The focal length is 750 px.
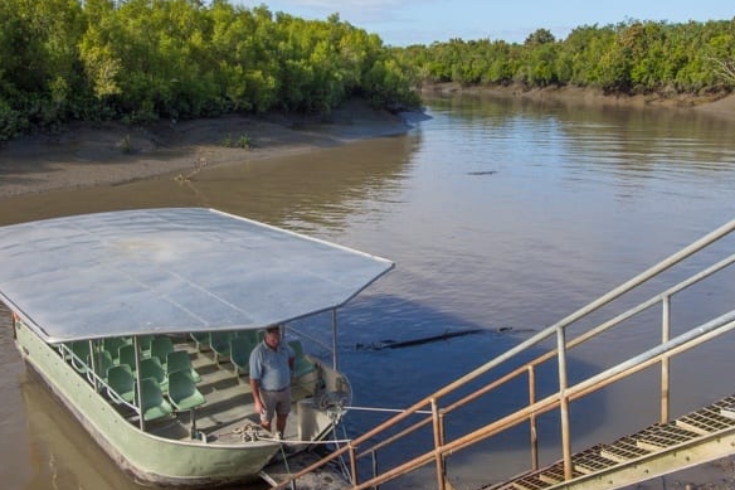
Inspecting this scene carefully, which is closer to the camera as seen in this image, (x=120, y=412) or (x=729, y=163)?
(x=120, y=412)

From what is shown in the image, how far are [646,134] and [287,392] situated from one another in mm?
45142

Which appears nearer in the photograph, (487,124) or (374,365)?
(374,365)

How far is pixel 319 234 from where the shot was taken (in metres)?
21.4

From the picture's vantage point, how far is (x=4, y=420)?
10.8 meters

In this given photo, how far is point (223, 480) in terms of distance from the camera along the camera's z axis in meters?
8.41

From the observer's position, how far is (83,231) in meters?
11.9

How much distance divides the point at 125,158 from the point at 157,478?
26.2 meters

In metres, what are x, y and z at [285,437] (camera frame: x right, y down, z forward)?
(-0.96, 2.25, 8.80)

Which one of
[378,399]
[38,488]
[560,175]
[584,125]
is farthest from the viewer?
[584,125]

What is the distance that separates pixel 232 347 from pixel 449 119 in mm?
55579

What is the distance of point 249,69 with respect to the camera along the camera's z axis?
143 feet

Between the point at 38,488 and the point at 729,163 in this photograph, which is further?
the point at 729,163

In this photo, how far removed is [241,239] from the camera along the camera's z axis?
11.3m

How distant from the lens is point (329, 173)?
33666 millimetres

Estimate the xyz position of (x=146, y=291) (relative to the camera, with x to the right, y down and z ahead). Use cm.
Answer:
(-262, 55, 897)

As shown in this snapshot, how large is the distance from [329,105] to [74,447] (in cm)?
4106

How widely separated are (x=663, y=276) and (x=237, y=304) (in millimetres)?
11854

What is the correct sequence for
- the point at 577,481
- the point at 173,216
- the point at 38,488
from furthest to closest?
the point at 173,216
the point at 38,488
the point at 577,481

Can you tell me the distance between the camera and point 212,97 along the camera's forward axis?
3953 cm

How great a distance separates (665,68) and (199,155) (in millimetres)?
59008

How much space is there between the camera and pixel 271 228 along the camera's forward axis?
12.6m

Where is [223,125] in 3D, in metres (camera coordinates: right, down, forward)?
(-7.59, -6.30, 39.76)
